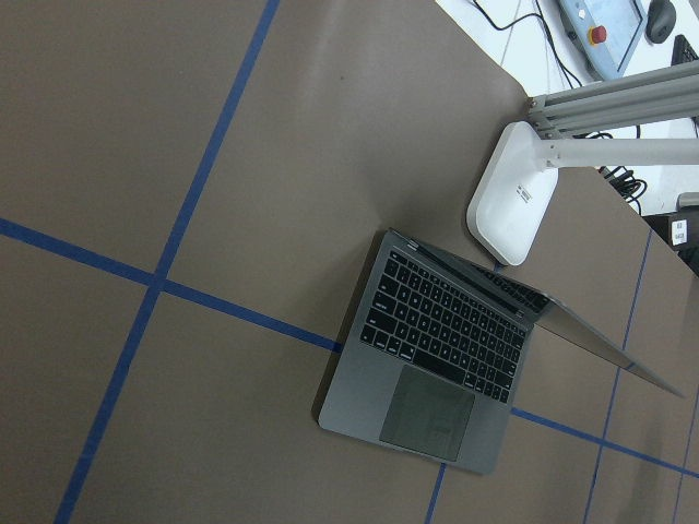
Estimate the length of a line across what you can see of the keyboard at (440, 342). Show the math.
True span: about 10.3 cm
Opposite edges: (429, 370), (463, 292)
Span in the image = sqrt((463 - 429)^2 + (370 - 292)^2) = 85 px
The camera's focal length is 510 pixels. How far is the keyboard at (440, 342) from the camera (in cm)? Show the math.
Depth = focal length * true span / span in the image = 510 * 10.3 / 85 = 61.8 cm
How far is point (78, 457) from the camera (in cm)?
37.0
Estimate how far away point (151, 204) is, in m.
0.393
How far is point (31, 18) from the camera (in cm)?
33.9
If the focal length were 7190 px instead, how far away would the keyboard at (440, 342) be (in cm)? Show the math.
Depth = focal length * true span / span in the image = 7190 * 10.3 / 85 = 871.3 cm
